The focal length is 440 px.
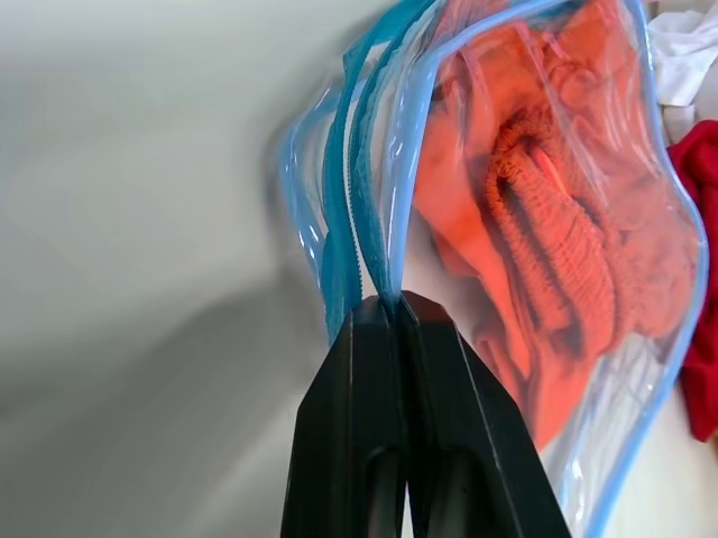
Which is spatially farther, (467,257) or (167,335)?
(467,257)

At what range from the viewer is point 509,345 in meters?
0.16

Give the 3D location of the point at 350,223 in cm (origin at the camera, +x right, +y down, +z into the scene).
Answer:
(-0.1, -1.0, 10.0)

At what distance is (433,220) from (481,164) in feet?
0.09

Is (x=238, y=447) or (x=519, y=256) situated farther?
(x=519, y=256)

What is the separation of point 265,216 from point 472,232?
0.222ft

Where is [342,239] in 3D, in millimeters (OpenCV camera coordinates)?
(-2, -7, 100)

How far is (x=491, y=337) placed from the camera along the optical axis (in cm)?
15.8

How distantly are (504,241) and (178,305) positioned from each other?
0.10 meters

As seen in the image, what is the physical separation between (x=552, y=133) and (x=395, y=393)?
0.473 ft

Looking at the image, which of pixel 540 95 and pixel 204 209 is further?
pixel 540 95

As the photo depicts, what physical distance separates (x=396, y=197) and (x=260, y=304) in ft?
0.16

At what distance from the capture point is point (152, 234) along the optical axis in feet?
0.35

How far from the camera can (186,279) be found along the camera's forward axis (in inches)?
4.32

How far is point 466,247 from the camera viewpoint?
5.74 inches

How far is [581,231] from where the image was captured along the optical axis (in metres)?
0.16

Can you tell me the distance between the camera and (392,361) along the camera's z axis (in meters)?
0.07

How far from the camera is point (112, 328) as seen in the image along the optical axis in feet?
0.32

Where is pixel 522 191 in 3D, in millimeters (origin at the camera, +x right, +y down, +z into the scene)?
(58, -27, 151)

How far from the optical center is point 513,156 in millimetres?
156

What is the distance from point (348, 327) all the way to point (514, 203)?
98mm
